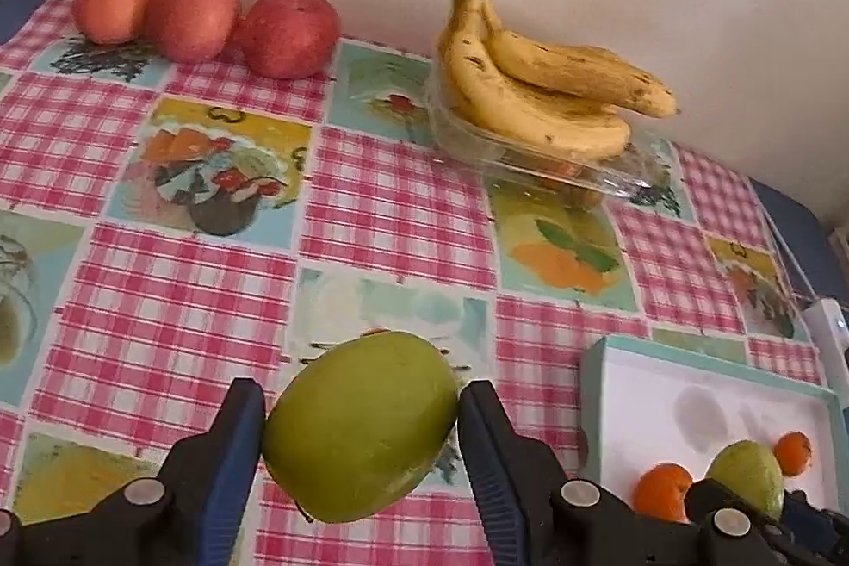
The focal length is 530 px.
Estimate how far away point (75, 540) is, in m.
0.068
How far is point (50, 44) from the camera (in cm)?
37.5
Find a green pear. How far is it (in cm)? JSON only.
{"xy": [359, 425], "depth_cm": 10.6}
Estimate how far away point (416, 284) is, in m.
0.315
